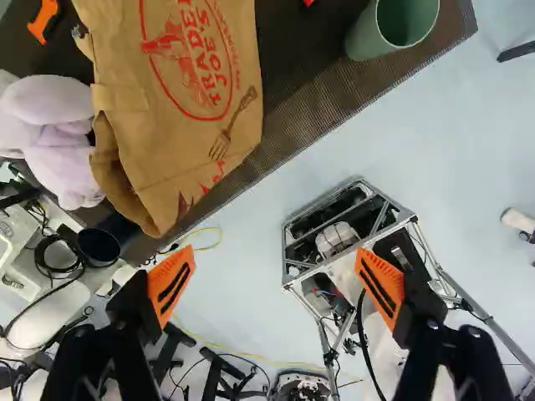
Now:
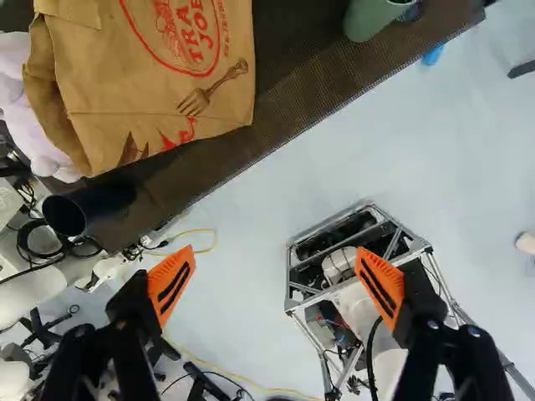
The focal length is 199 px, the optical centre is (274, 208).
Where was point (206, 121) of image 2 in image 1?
[229, 159]
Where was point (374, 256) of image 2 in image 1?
on the gripper
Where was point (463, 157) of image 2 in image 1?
[453, 142]
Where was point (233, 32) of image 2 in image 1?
[242, 62]
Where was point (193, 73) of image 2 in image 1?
[215, 117]
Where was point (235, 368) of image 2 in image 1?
[247, 348]
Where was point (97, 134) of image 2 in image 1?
[158, 202]
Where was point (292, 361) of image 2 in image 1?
[299, 337]
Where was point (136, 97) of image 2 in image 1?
[179, 157]
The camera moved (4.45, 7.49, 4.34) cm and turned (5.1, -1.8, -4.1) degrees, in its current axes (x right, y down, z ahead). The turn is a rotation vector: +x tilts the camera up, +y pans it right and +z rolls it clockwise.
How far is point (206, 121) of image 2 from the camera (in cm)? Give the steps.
Match in image 1: (229, 159)
Lens distortion: small
Without the rotation = (229, 159) rotated by (-5.1, 1.8, 4.1) degrees = (239, 175)
Parallax in y = 175 - 121 = 54 px
Pixels from centre = 175 - 208 = -33 px
Depth = (focal length * move down - pixels from centre * move ahead) / parallax = (199 * 7.49 - (-33) * 4.34) / 54 = (1490.51 - (-143.22)) / 54 = 1633.73 / 54 = 30.3 cm
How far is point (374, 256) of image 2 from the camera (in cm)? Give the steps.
Match in image 1: it moves with the camera, so can't triangulate
Depth ≈ 15.3 cm
